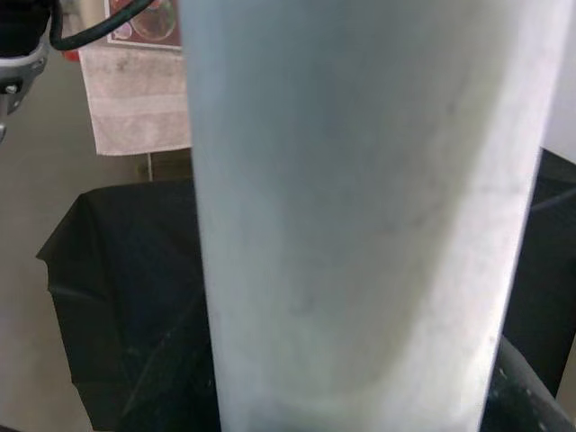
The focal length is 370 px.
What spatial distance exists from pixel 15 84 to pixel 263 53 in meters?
0.340

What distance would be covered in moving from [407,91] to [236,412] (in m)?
0.057

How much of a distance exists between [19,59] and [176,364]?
301 mm

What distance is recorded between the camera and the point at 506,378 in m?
0.063

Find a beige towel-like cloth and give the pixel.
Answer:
(135, 103)

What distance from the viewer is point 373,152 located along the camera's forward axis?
42mm

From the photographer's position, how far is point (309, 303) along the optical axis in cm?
5.2

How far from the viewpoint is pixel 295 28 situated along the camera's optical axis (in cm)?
3.8

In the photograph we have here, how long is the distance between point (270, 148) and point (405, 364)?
38mm

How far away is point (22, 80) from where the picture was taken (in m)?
0.290

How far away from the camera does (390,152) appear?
4.2 centimetres

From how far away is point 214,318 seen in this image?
6.0cm

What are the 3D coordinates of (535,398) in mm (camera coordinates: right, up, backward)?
(41, -31, -61)

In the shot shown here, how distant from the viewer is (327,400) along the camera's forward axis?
5.7 cm

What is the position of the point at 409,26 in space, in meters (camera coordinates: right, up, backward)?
(0.012, 0.019, -0.037)
